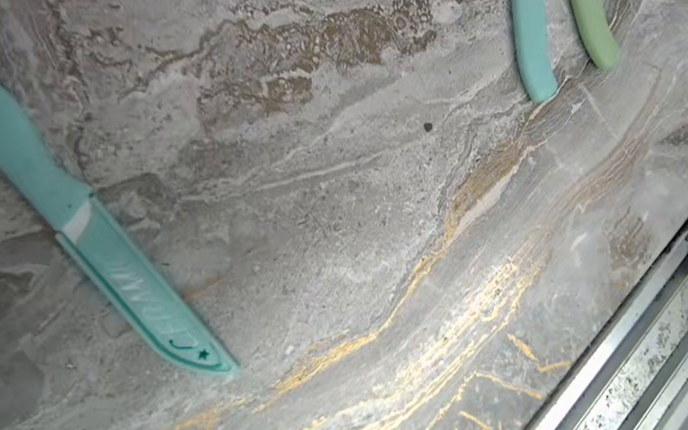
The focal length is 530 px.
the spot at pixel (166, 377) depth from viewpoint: 9.2in
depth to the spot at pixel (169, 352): 9.1in
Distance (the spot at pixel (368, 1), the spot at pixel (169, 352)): 6.7in
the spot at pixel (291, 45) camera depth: 9.8in
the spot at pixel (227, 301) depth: 9.4in
